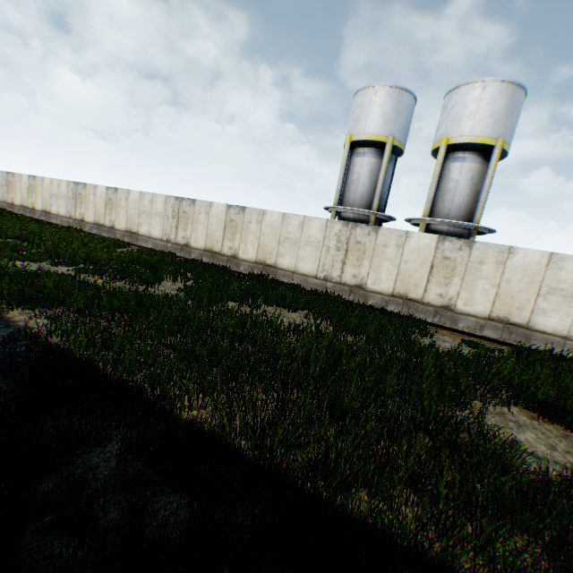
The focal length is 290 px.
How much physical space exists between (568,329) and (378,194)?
1178cm

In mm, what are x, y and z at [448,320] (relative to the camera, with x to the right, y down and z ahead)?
(6762, 1397, 11922)

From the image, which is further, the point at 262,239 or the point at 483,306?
the point at 262,239

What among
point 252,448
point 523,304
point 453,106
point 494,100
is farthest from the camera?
point 453,106

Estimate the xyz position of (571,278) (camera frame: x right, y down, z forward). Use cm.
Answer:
(1013, -27, 1018)

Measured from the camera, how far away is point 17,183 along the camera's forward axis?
26.4 meters

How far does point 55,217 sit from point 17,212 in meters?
6.50

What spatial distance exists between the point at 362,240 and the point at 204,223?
31.0ft

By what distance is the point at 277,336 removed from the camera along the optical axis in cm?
709

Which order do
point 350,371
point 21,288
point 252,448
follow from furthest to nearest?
point 21,288, point 350,371, point 252,448

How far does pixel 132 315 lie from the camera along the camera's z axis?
6.36 meters

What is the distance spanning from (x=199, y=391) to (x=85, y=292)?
5.25 metres

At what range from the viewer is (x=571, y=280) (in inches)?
401

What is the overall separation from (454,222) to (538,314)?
7396 mm

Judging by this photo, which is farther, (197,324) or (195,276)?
(195,276)

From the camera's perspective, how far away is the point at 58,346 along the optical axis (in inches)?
187

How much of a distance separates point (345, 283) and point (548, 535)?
1114cm

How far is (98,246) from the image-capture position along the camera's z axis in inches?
531

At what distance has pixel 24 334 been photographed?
5352 millimetres

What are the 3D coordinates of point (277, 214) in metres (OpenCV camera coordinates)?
(-0.49, -3.79, 15.05)

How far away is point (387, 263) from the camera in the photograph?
1285 centimetres

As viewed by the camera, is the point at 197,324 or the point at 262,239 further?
the point at 262,239

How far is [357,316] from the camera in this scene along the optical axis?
10414mm
